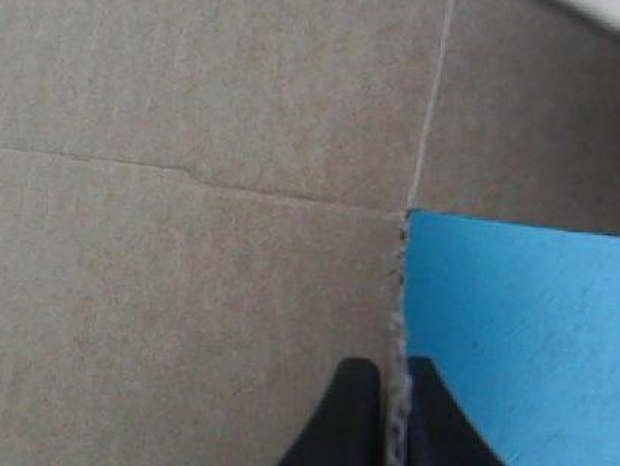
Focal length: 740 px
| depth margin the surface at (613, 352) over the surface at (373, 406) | 22.2 centimetres |
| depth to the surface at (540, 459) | 31.3 centimetres |
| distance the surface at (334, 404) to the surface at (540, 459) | 24.3 centimetres |
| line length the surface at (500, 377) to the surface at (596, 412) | 4.3 centimetres |
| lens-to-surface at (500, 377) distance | 32.6 centimetres |
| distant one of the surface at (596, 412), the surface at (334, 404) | the surface at (596, 412) |
